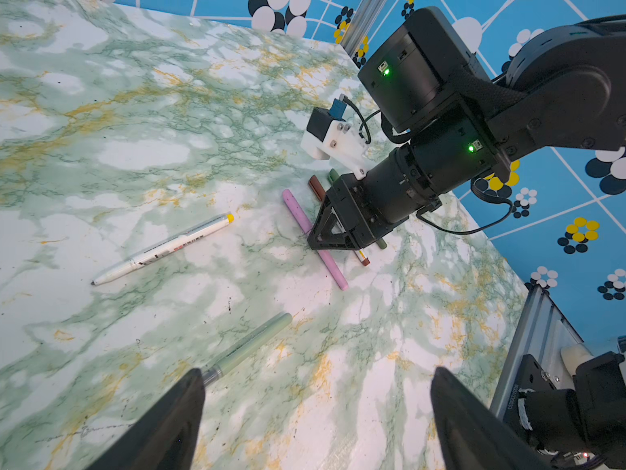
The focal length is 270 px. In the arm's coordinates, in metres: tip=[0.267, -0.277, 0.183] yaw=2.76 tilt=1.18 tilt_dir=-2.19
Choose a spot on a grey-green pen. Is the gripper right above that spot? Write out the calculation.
Grey-green pen: at (244, 348)
Spot straight below the gripper: (209, 418)
Error right in the image ≈ 0.016 m
Error up in the image ≈ 0.048 m
Image right, in the arm's axes = (cos(yaw), sin(yaw)) = (cos(2.76), sin(2.76)) = (-0.928, 0.372)
Image up, in the arm's axes = (-sin(yaw), cos(yaw)) = (-0.372, -0.928)
Move = error right · image right + error up · image up = 0.016 · (-0.928, 0.372) + 0.048 · (-0.372, -0.928) = (-0.033, -0.039) m
Goal = tip + move = (0.267, -0.277) + (-0.033, -0.039) = (0.234, -0.316) m
Length of the move = √((-0.033)² + (-0.039)²) = 0.051 m
Lined up (within 0.02 m)? 0.051 ≥ 0.02, so no
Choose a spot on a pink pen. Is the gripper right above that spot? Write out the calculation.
Pink pen: at (298, 213)
Spot straight below the gripper: (209, 418)
Error right in the image ≈ 0.062 m
Error up in the image ≈ 0.206 m
Image right, in the arm's axes = (cos(yaw), sin(yaw)) = (cos(2.76), sin(2.76)) = (-0.928, 0.372)
Image up, in the arm's axes = (-sin(yaw), cos(yaw)) = (-0.372, -0.928)
Move = error right · image right + error up · image up = 0.062 · (-0.928, 0.372) + 0.206 · (-0.372, -0.928) = (-0.134, -0.168) m
Goal = tip + move = (0.267, -0.277) + (-0.134, -0.168) = (0.133, -0.445) m
Length of the move = √((-0.134)² + (-0.168)²) = 0.215 m
Lined up (within 0.02 m)? 0.215 ≥ 0.02, so no
